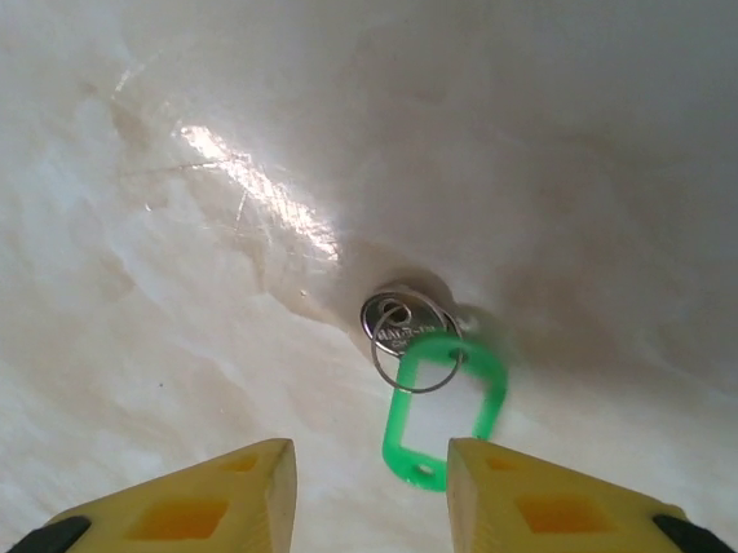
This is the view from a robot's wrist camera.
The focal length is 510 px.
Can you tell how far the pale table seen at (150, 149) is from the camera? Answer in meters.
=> 0.101 meters.
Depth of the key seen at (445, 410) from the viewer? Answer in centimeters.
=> 11.3 centimeters.
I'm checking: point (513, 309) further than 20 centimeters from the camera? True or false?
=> False.
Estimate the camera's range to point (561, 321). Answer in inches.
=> 3.8 inches.
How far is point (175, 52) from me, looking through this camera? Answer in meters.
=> 0.090 meters.
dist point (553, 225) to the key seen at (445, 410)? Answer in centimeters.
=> 4.9 centimeters.
